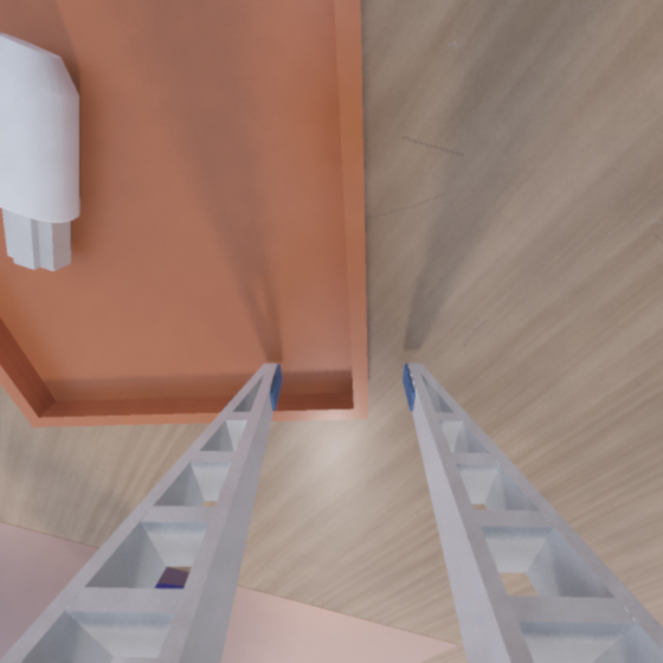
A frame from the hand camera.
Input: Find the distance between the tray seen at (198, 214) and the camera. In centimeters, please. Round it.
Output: ~9 cm.
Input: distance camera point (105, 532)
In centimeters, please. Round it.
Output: ~18 cm.
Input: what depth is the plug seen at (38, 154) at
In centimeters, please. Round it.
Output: ~7 cm.
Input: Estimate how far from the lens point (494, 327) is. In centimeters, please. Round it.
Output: ~11 cm.
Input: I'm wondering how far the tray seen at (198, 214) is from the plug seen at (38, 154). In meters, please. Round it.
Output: ~0.03 m.
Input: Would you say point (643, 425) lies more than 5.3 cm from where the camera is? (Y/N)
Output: Y.
